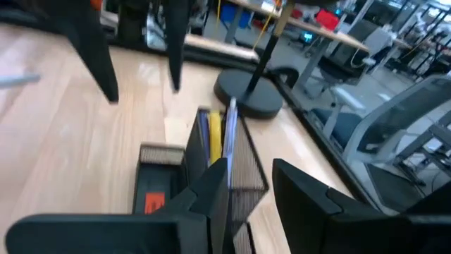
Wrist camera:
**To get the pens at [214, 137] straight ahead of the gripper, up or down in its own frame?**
down

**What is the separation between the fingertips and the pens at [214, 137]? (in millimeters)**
125

